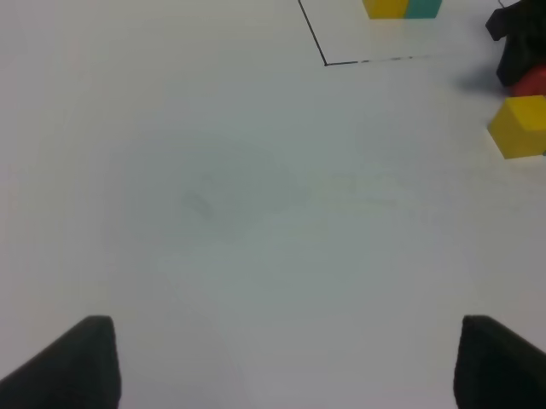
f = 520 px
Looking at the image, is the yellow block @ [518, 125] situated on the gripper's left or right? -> Right
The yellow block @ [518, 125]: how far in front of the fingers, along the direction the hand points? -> 0.327 m
